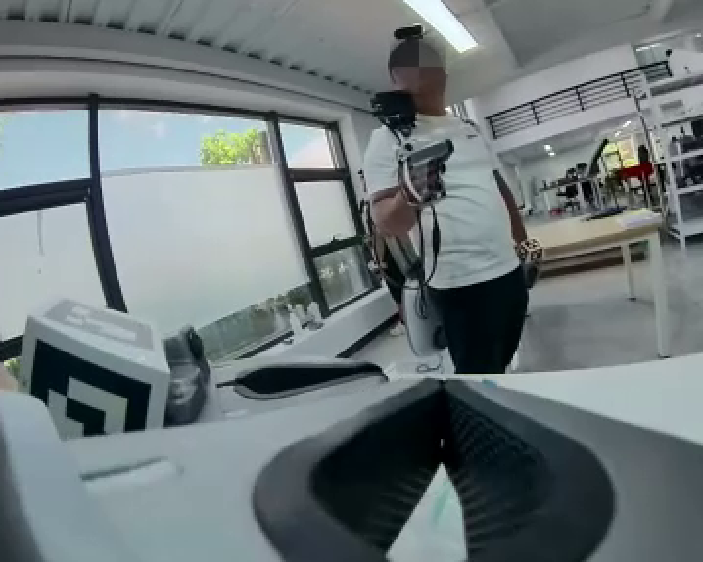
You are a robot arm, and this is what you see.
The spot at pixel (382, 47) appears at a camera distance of 2447 millimetres.
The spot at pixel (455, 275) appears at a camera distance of 839 millimetres.
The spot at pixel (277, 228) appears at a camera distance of 2932 millimetres.
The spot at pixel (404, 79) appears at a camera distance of 771 millimetres.
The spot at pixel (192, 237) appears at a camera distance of 2354 millimetres.
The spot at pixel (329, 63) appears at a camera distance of 2618 millimetres.
